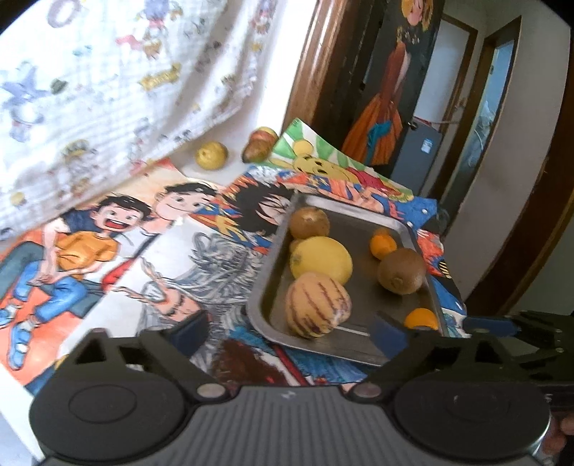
Q: Quick one: depth of the spot at pixel (117, 329)?
A: 16.4 cm
Q: Judge whether the spot at pixel (163, 337) lies more than 5 cm away from the camera.
A: yes
Q: Which is closer to where the photo was taken from, the spot at pixel (347, 208) or the spot at pixel (450, 175)?
A: the spot at pixel (347, 208)
